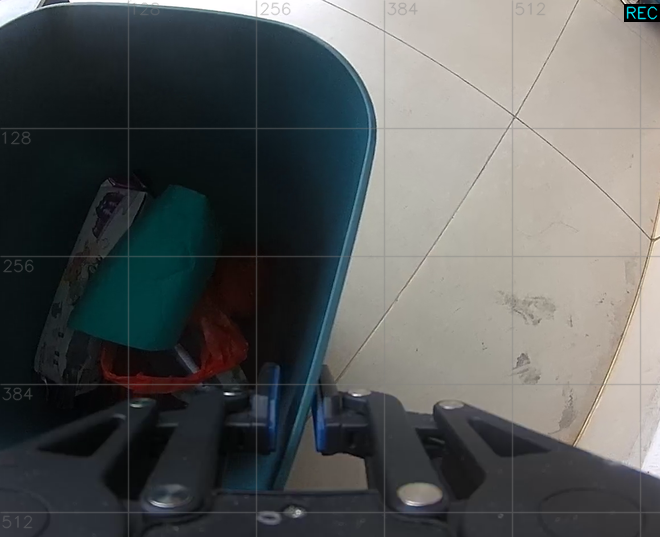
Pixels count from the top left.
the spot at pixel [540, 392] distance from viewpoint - 42 cm.
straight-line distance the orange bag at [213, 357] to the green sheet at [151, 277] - 7 cm.
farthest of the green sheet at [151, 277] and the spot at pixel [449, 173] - The spot at pixel [449, 173].
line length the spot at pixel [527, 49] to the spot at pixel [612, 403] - 56 cm.
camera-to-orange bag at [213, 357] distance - 27 cm.
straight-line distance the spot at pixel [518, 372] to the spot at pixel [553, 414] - 7 cm.
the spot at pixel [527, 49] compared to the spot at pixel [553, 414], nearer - The spot at pixel [553, 414].
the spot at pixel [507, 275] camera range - 46 cm.
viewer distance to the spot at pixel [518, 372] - 43 cm.
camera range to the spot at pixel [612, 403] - 40 cm.
